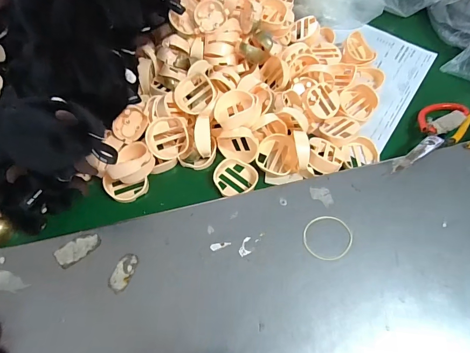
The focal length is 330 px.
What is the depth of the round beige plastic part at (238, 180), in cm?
44.9
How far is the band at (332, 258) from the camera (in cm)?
39.1
